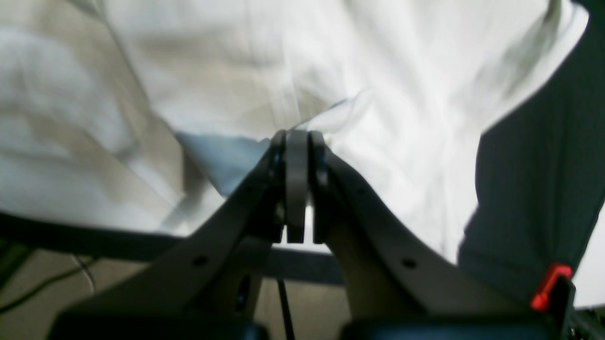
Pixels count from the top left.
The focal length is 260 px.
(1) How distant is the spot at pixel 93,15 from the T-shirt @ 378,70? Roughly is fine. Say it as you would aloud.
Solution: fifteen centimetres
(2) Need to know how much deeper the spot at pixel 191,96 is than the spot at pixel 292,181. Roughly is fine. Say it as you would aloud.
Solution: five centimetres
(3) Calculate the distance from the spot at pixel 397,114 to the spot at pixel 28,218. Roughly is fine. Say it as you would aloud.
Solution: twenty-three centimetres
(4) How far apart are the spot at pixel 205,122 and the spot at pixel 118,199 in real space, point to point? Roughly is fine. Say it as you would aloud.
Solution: seven centimetres
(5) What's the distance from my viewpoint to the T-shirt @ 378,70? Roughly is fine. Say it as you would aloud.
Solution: sixteen centimetres
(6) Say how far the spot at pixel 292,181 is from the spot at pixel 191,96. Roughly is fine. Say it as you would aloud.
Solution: nine centimetres
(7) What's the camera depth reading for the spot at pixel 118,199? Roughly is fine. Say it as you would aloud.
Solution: fifteen centimetres
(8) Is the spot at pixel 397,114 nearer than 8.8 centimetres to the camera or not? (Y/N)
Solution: N
